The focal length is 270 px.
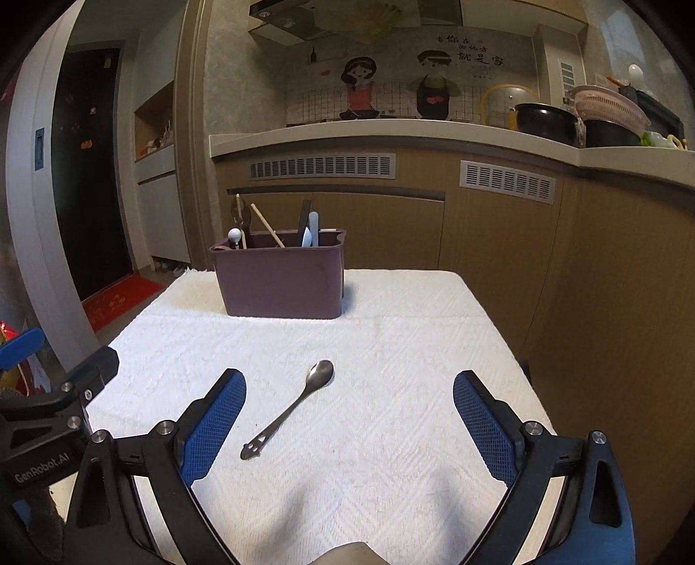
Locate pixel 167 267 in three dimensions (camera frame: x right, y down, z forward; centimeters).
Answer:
(-150.5, -23.0, 184.0)

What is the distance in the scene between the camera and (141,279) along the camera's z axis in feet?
5.632

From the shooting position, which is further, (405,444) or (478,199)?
(478,199)

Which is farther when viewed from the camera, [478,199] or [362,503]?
[478,199]

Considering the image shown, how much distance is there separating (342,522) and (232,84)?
58.06 inches

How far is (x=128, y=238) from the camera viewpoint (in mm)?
1672

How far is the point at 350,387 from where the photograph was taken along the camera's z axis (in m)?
0.260

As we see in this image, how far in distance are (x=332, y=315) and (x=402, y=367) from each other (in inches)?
5.09

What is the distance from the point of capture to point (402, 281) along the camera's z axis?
467mm

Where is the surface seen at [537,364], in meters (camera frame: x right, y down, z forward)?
(0.668, 0.246, 0.749)

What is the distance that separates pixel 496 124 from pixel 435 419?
132.3 cm

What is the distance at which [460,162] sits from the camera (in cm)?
64.6

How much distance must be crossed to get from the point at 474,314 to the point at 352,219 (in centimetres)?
59.6

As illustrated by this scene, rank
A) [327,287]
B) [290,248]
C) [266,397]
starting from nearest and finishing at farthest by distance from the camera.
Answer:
1. [266,397]
2. [290,248]
3. [327,287]

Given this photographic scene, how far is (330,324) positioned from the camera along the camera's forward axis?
357 mm

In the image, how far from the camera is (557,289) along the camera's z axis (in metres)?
0.673

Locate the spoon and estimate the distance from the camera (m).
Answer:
(296,407), 0.237 m

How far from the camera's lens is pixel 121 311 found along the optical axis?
51.25 inches
